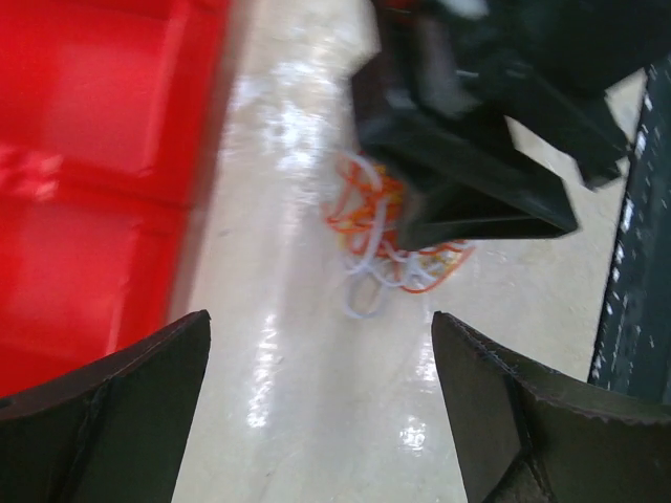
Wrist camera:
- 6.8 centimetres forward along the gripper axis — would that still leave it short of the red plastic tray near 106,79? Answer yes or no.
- Yes.
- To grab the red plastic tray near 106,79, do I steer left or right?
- The answer is left.
